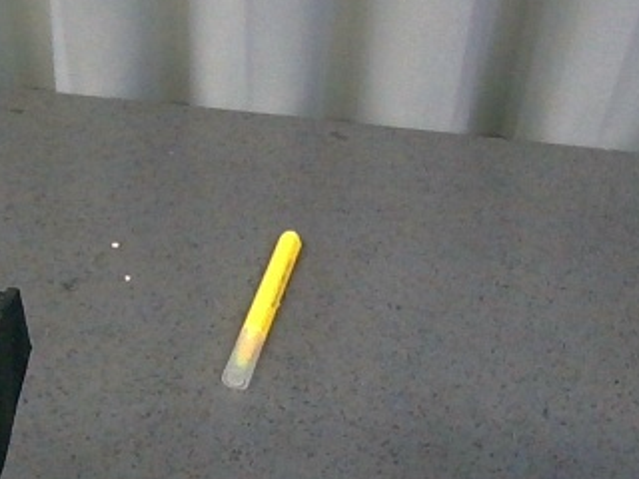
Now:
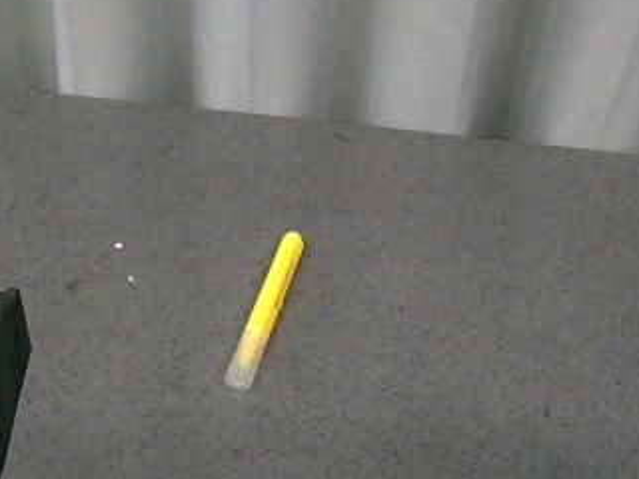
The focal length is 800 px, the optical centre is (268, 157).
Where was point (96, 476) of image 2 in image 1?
[93, 476]
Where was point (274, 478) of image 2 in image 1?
[271, 478]
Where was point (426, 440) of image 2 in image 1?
[424, 439]
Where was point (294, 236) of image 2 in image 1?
[291, 235]
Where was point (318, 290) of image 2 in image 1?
[316, 289]
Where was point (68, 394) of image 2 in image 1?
[65, 394]
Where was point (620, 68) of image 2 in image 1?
[618, 66]
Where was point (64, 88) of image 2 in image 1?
[61, 87]
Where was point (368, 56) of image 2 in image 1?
[365, 54]
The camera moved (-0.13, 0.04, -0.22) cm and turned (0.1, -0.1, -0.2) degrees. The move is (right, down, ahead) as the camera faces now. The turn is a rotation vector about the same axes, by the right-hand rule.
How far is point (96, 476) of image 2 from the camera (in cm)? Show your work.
Match in image 1: (93, 476)
Lens distortion: small
Without the rotation = (93, 476) rotated by (-0.1, 0.1, 0.2) degrees = (93, 477)
Disparity in x = 93 - 96 = -3 px, too small to triangulate
Depth ≈ 39.0 cm
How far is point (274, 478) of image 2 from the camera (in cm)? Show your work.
Match in image 1: (271, 478)
Lens distortion: small
Without the rotation = (271, 478) rotated by (-0.1, 0.1, 0.2) degrees = (271, 480)
Disparity in x = 271 - 274 = -3 px, too small to triangulate
Depth ≈ 39.3 cm
